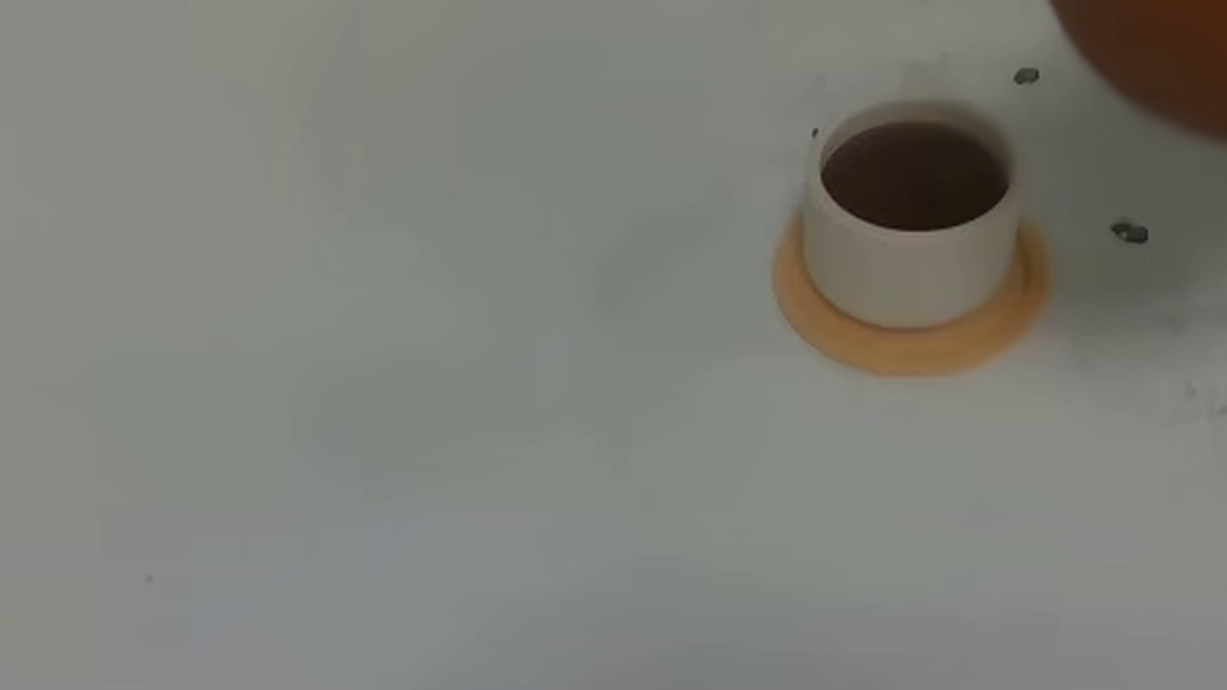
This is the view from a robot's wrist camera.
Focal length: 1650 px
Would you say the teacup is wider than 3.5 cm?
Yes.
If we moved the teacup instead of the camera, which way sideways would it need to go to be horizontally centred in the photo?
Left.
